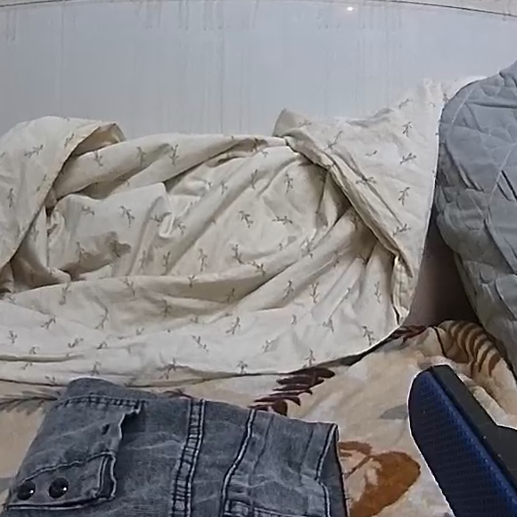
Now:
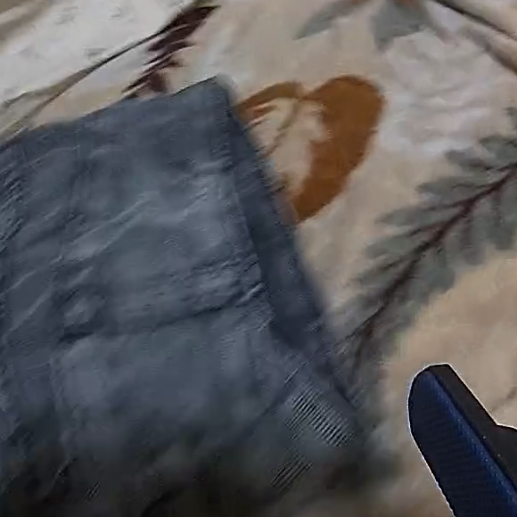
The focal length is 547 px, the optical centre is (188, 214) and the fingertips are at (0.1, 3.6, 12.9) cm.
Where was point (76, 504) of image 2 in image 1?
out of view
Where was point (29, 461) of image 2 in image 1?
out of view
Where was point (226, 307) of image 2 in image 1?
out of view
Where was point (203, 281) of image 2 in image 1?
out of view
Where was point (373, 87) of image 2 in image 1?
[415, 465]
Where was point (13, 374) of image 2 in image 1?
out of view
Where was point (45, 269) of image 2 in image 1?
[217, 482]
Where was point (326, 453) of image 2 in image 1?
out of view
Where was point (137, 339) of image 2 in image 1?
out of view
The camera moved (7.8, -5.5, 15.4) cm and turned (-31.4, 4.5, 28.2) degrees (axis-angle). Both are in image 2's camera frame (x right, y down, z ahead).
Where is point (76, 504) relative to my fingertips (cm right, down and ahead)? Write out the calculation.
In image 1: out of view, so can't triangulate
Estimated depth ≈ 15.2 cm
Right of the camera ≈ -3.5 cm
Down from the camera ≈ 9.1 cm
Offset = (right, down, depth) - fingertips = (-3.5, 9.1, 15.2) - (0.1, 3.6, 12.9) = (-3.6, 5.5, 2.3) cm
Is that point where the fingertips would close? no
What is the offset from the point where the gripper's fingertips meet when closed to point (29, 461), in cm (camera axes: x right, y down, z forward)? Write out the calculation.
In image 1: out of view, so can't triangulate
Estimated depth ≈ 15.3 cm
Right of the camera ≈ -4.9 cm
Down from the camera ≈ 7.7 cm
Offset = (right, down, depth) - fingertips = (-4.9, 7.7, 15.3) - (0.1, 3.6, 12.9) = (-5.0, 4.1, 2.4) cm
Is that point where the fingertips would close? no
